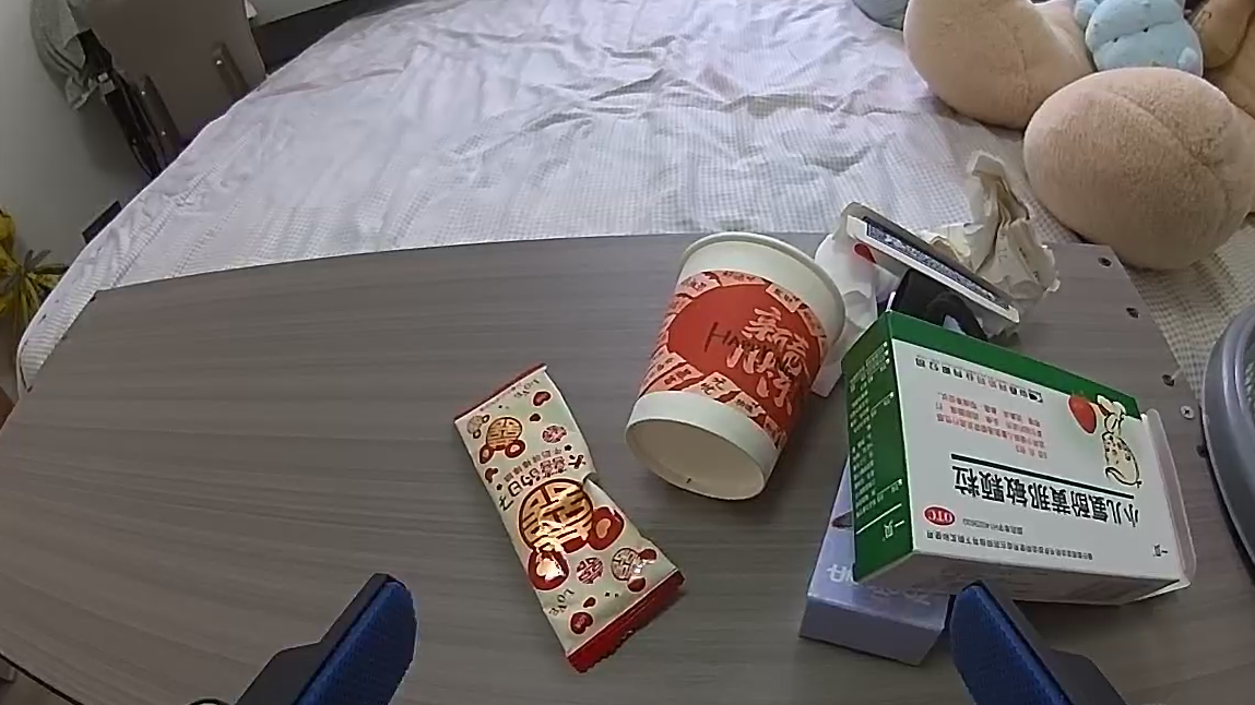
Q: With fingers that open to 10 cm, is the paper cup seen at 734,374 narrow enough for the gripper to close around it? Write 1 for yes and 0 for no.
A: 1
Q: Going by the image alone, is the pale flat box seen at 875,608 on the right or the left of the snack wrapper seen at 565,522?
A: Right
Q: On the screen, to get to the pale flat box seen at 875,608, which vertical direction does the paper cup seen at 734,374 need to take?
A: Down
